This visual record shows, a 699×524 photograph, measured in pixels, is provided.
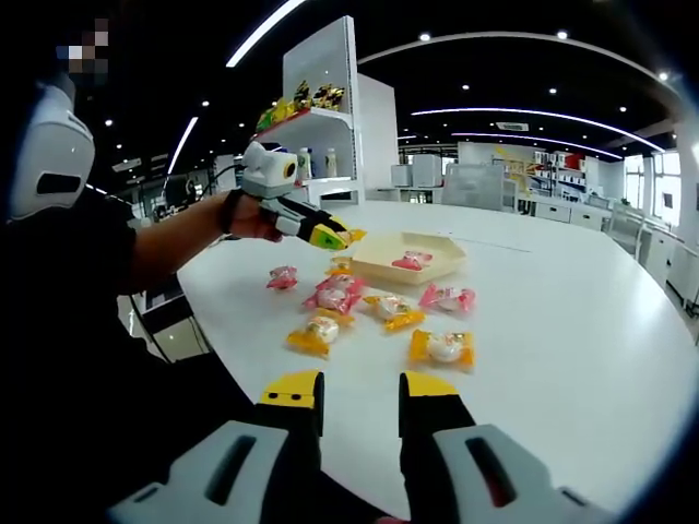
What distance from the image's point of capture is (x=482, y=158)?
213.38 inches

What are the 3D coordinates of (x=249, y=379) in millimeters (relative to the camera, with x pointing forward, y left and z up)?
(185, 106, -113)

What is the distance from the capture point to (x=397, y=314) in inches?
10.06

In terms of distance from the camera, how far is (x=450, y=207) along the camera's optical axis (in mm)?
1040

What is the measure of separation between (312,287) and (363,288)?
8.2cm

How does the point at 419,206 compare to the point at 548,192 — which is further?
the point at 548,192

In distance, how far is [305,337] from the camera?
0.227m

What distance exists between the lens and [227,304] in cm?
32.4

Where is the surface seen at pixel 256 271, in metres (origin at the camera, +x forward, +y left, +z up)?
(0.448, 0.215, -0.017)

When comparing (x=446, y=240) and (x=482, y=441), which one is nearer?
(x=482, y=441)

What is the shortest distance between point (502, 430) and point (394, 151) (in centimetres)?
383.2

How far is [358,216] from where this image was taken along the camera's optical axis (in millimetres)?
944

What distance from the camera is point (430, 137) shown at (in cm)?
542.7

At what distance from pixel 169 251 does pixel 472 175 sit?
5.521ft

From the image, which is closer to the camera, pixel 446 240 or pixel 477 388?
pixel 477 388

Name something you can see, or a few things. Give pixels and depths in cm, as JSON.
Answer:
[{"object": "bowl", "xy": [406, 260], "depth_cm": 37.4}]

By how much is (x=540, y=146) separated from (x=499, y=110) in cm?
275.0

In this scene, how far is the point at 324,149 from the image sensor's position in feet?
4.151
